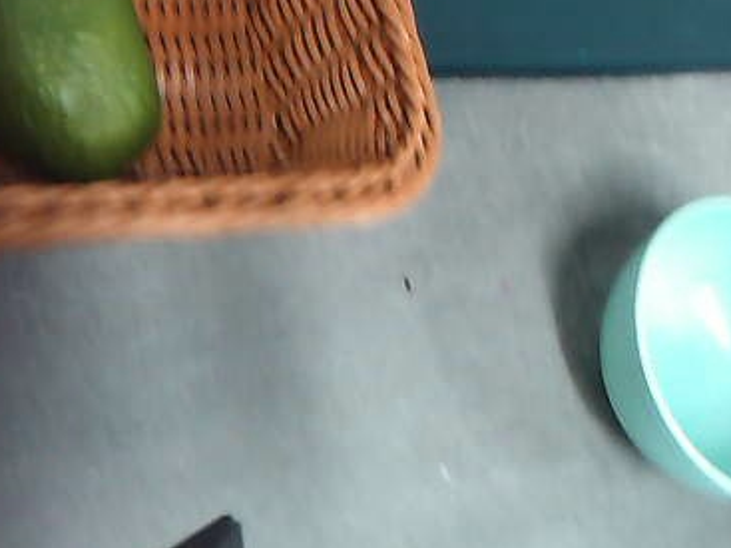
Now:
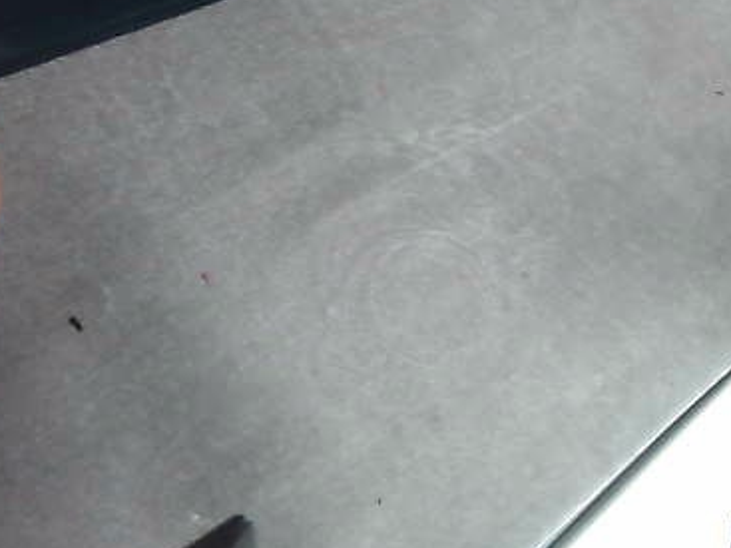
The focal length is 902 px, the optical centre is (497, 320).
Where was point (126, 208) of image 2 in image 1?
[466, 210]
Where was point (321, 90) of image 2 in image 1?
[628, 174]
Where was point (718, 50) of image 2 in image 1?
out of view
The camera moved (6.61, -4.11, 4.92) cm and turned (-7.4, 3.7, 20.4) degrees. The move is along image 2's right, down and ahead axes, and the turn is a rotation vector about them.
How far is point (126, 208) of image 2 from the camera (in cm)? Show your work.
Match in image 1: (466, 210)
Lens distortion: small
Corrected for the turn = (466, 210) rotated by (7.4, -3.7, -20.4) degrees = (349, 120)
Parallax in x = 349 - 126 = 223 px
Pixels from centre = 349 - 497 = -148 px
Depth = (focal length * move right - pixels from centre * move ahead) / parallax = (902 * 6.61 - (-148) * 4.92) / 223 = (5962.22 - (-728.16)) / 223 = 6690.38 / 223 = 30.0 cm
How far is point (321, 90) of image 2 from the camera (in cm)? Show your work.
Match in image 1: (628, 174)
Lens distortion: small
Corrected for the turn = (628, 174) rotated by (7.4, -3.7, -20.4) degrees = (492, 27)
Parallax in x = 492 - 321 = 171 px
Pixels from centre = 492 - 497 = -5 px
Depth = (focal length * move right - pixels from centre * move ahead) / parallax = (902 * 6.61 - (-5) * 4.92) / 171 = (5962.22 - (-24.6)) / 171 = 5986.82 / 171 = 35.0 cm
